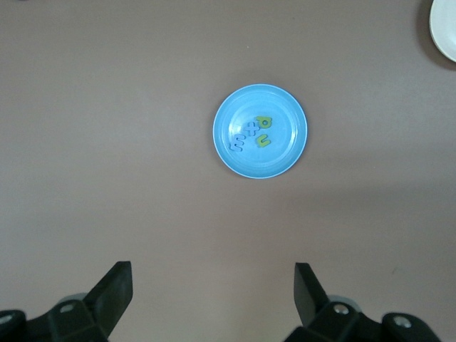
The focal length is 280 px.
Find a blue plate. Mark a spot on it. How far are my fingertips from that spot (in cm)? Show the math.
Where the fingertips would meet: pixel (212, 278), depth ~ 16.4 cm
Blue plate: pixel (260, 167), depth ~ 61.0 cm
Ahead = object depth - fingertip depth = 61.0 - 16.4 = 44.6 cm
Right of the fingertips ~ 7.7 cm
Down from the fingertips ~ -7.6 cm
Straight-line distance = sqrt(ahead**2 + right**2 + down**2) = sqrt(44.6**2 + 7.7**2 + (-7.6)**2) = 45.9 cm
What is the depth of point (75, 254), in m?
0.68
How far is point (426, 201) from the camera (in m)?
0.61
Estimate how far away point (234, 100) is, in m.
0.59
